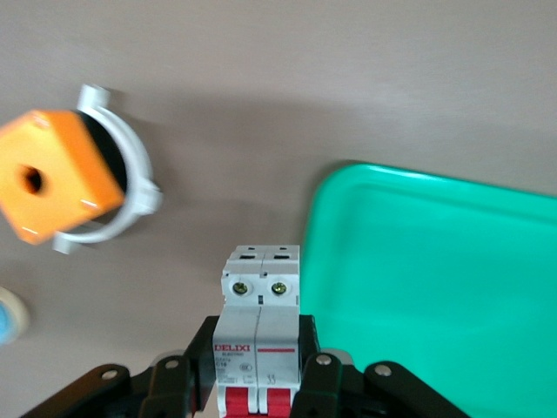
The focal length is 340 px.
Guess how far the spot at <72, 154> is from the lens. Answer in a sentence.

The spot at <72, 154> lies at roughly 9.4 inches from the camera.

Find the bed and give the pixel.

I can't answer that: there isn't a bed in the photo.

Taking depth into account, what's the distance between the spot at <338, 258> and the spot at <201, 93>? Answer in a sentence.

The spot at <338, 258> and the spot at <201, 93> are 7.1 inches apart.

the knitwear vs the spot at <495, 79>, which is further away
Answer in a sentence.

I can't find the knitwear in this picture.

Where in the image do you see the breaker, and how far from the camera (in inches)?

<260, 319>, 5.9 inches

